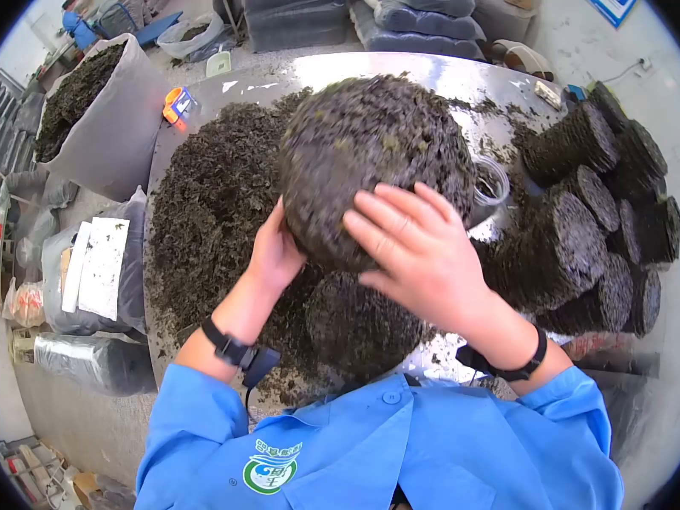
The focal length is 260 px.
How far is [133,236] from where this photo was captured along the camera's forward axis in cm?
64.2

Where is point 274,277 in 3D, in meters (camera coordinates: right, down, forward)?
(-0.087, 0.030, 0.337)

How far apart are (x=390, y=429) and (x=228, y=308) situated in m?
0.241

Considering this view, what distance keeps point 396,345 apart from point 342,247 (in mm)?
287

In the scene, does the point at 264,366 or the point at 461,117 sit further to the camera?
the point at 461,117

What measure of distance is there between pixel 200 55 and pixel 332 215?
2401 mm

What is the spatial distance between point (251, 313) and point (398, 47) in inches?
62.00

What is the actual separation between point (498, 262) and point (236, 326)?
0.596 m

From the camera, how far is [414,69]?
0.756 meters

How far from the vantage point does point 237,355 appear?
0.302m

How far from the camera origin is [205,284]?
2.038ft

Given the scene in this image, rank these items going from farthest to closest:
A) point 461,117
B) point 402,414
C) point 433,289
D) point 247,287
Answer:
point 461,117
point 247,287
point 402,414
point 433,289

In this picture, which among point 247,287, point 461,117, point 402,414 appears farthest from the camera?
point 461,117

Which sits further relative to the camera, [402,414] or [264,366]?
[264,366]

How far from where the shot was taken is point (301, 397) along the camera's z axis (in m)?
0.607

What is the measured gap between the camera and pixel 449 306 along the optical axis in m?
0.203

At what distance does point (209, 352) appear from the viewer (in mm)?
283

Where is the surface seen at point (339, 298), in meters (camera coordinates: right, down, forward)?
(-0.001, 0.076, 0.461)

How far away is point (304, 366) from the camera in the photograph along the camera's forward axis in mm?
613

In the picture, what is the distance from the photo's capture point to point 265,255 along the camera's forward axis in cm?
32.8

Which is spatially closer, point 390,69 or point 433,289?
point 433,289

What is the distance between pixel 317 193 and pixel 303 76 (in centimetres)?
78.5

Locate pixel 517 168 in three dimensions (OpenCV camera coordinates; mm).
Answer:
(595, -289, 695)
